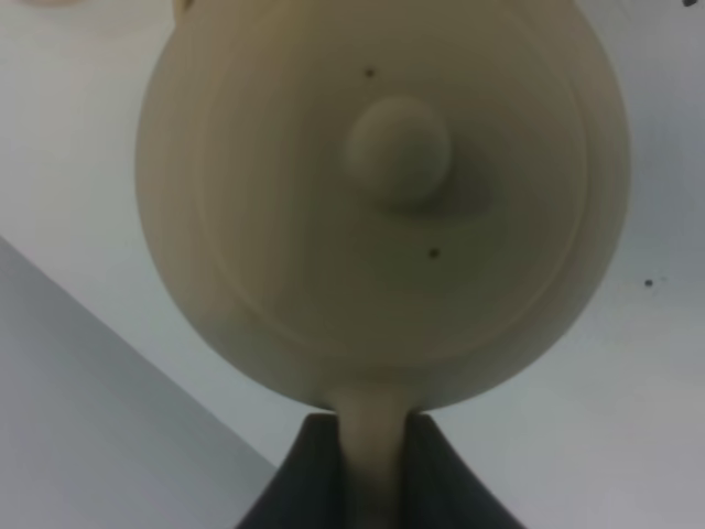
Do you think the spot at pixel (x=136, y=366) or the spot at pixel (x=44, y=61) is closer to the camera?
The spot at pixel (x=44, y=61).
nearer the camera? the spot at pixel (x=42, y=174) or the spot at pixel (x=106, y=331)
The spot at pixel (x=42, y=174).
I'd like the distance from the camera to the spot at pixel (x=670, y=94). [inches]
7.0 in.
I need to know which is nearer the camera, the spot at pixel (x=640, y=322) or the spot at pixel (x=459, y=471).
The spot at pixel (x=459, y=471).
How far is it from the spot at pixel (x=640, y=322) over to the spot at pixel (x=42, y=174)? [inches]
10.9 in.
